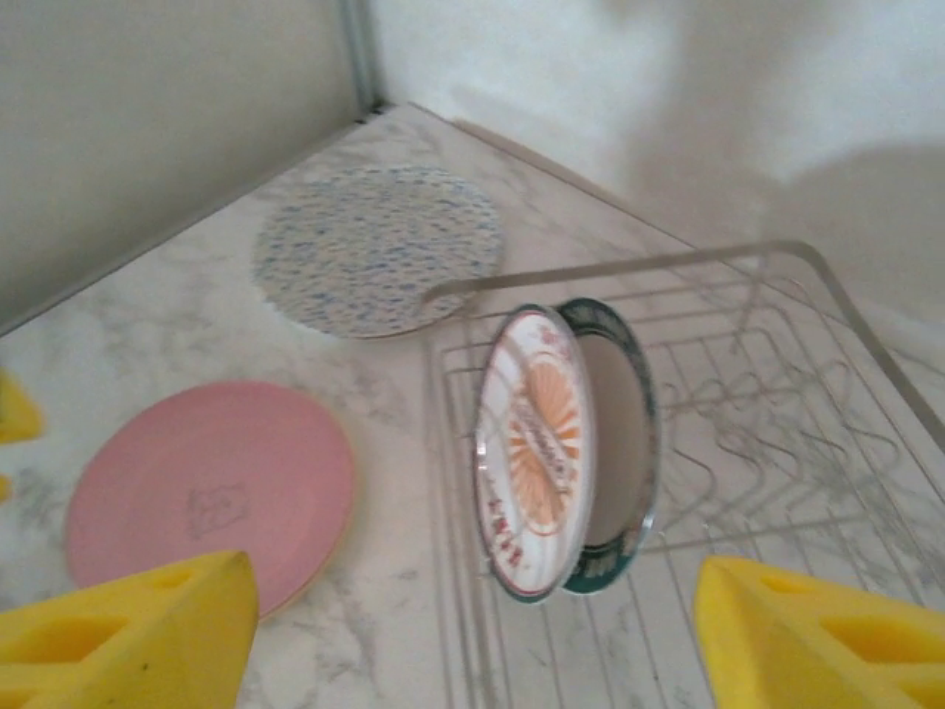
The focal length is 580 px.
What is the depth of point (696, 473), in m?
0.452
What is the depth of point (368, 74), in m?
0.787
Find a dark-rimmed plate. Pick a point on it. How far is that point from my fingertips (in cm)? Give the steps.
Where the fingertips would meet: pixel (476, 583), depth ≈ 9.3 cm
Dark-rimmed plate: pixel (632, 443), depth ≈ 29.1 cm
Forward = object depth - fingertip depth = 29.1 - 9.3 = 19.8 cm
Right of the fingertips ≈ 8.0 cm
Down from the fingertips ≈ 0.6 cm
Straight-line distance = √(forward² + right² + down²) = √(19.8² + 8.0² + 0.6²) = 21.4 cm
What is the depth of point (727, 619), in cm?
8.3
